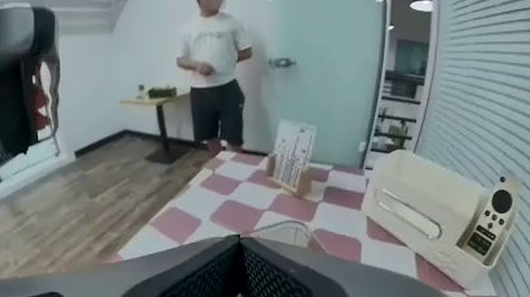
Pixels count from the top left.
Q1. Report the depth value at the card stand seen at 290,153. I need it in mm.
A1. 417 millimetres

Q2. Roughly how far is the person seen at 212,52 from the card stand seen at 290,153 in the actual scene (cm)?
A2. 113.0 centimetres

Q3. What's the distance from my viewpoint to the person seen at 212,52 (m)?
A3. 1.304 metres

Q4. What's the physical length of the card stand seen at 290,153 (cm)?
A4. 15.2 centimetres

